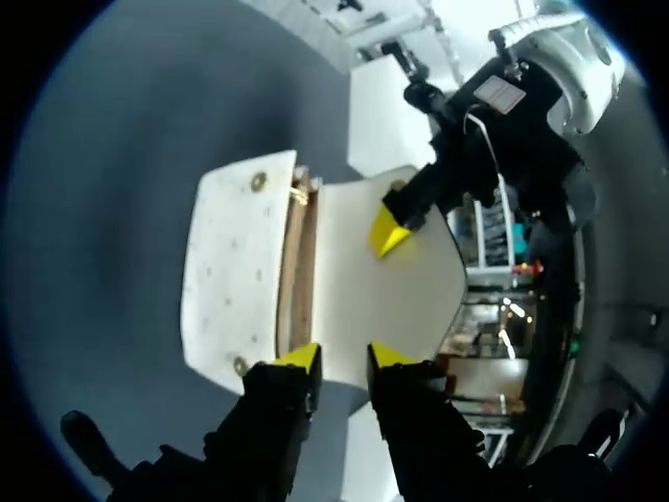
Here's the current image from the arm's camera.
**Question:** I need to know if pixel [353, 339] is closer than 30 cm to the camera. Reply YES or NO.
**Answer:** YES

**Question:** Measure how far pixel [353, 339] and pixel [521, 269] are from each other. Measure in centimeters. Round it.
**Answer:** 239 cm

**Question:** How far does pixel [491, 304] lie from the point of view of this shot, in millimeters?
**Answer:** 3100 mm

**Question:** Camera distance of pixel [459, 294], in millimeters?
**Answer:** 130 mm

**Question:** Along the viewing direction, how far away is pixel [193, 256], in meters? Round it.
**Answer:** 0.18 m

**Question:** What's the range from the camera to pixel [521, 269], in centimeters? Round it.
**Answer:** 175 cm

